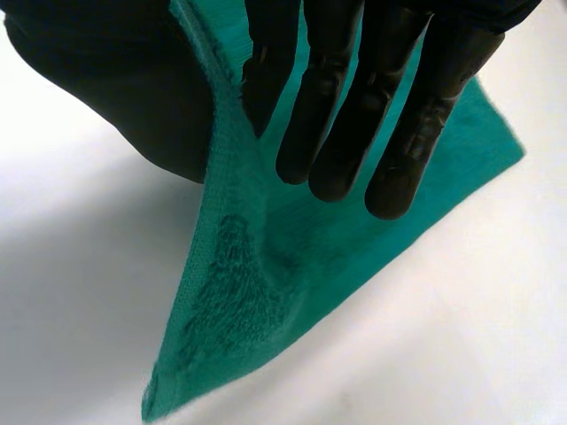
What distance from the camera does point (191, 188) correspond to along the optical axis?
246 mm
